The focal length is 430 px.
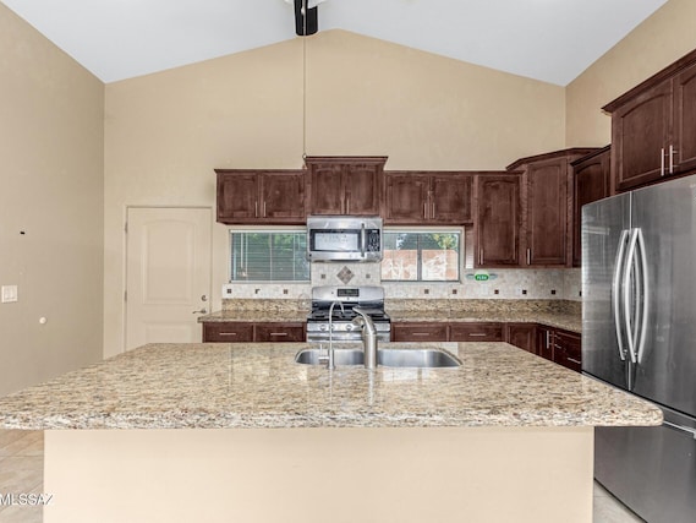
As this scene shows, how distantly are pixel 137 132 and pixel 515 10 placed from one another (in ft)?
12.4

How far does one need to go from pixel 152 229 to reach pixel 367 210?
7.54 feet

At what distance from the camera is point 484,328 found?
12.9 feet

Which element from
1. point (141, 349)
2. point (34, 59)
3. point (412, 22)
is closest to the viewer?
point (141, 349)

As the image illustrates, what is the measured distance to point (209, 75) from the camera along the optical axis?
4.52 meters

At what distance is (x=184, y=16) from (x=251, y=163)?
55.9 inches

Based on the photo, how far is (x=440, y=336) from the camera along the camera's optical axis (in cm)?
396

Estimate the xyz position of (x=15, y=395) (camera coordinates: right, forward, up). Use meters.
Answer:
(-1.01, 1.29, -0.41)

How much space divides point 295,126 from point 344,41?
1.06 m

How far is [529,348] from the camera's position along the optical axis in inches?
154

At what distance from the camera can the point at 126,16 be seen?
142 inches

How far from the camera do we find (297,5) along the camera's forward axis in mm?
3785

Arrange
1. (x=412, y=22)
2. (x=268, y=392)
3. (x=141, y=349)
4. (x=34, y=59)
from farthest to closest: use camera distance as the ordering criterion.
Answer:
(x=412, y=22) → (x=34, y=59) → (x=141, y=349) → (x=268, y=392)

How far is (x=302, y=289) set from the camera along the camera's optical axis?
4.49 meters

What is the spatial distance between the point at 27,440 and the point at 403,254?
3610 mm

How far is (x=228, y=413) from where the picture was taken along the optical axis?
1.17 metres

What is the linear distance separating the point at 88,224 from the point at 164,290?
967 mm

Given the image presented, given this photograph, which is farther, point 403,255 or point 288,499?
point 403,255

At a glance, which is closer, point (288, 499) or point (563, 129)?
point (288, 499)

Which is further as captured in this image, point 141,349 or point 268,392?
point 141,349

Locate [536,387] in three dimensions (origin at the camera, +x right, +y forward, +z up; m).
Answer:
(0.62, 1.42, -0.41)

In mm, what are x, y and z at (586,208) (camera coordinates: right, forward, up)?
(1534, 2788, 338)

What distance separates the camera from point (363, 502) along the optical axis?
4.69 feet
